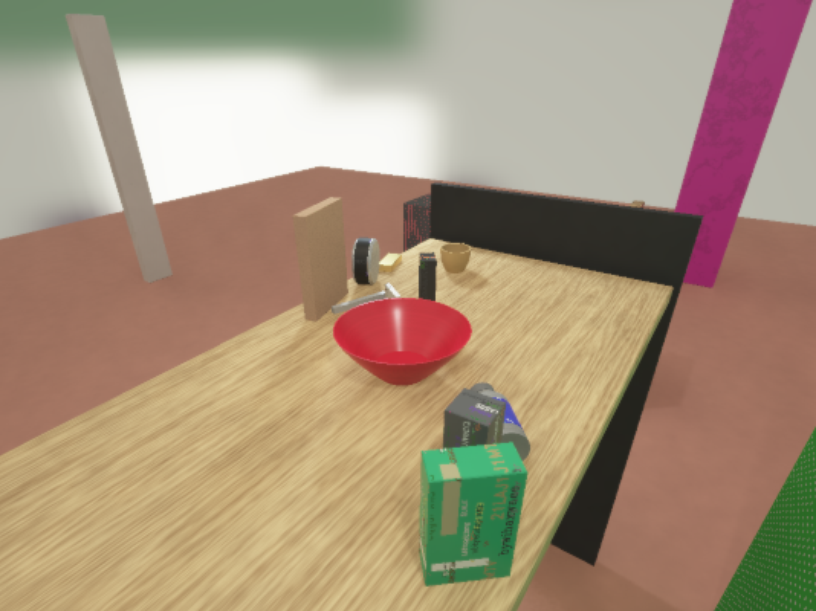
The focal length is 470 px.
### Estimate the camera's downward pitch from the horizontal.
approx. 26°

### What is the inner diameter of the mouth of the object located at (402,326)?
approx. 170 mm

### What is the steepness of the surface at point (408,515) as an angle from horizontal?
approx. 0°

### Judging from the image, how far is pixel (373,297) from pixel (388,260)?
approx. 165 mm

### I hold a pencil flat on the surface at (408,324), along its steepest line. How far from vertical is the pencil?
approx. 40°

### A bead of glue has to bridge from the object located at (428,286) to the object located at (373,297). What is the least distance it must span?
approx. 59 mm

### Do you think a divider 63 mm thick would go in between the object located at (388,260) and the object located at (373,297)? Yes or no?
yes

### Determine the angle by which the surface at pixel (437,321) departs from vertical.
approx. 37°

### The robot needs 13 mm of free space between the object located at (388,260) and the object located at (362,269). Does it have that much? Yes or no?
yes

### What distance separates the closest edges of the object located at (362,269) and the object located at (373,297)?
approx. 35 mm

